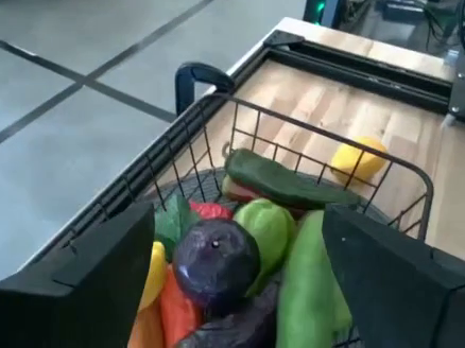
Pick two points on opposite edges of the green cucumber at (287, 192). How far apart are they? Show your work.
True span ≈ 3.2 cm
Edge pixels: (282, 205), (295, 174)
Span in the image = √((295 − 282)² + (205 − 174)²) = 34 px
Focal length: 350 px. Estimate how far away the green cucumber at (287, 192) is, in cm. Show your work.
Depth = focal length × true span / span in the image = 350 × 3.2 / 34 = 32.9 cm
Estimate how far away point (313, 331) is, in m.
0.214
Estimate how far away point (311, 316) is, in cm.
22.0
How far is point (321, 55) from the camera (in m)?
0.630
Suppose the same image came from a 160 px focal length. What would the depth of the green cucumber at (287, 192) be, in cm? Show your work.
Depth = focal length × true span / span in the image = 160 × 3.2 / 34 = 15.1 cm
